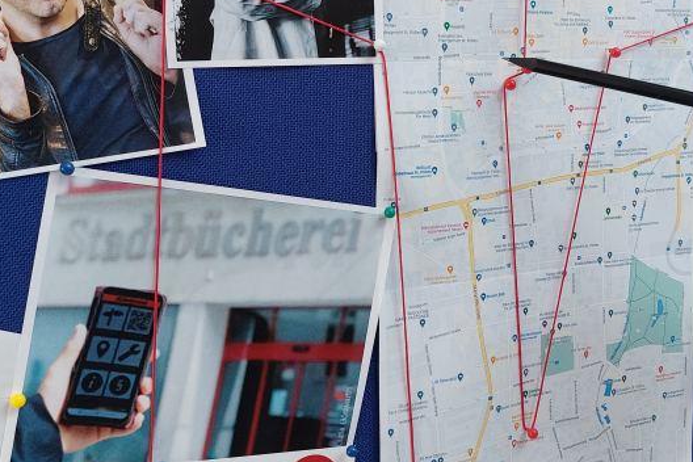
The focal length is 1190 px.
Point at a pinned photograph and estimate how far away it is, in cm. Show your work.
Position in the image: (201, 323)
Edges: (16, 366), (385, 276)
Size in pixels = sqrt((385 - 16)^2 + (366 - 276)^2) = 380 px
Physical size ≈ 18.2 cm
Depth = focal length * physical size / size in pixels = 1190 * 18.2 / 380 = 57.0 cm
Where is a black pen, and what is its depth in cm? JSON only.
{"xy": [651, 91], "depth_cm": 57.7}
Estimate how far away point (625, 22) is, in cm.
67.1
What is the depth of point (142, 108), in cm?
54.9
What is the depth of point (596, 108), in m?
0.666
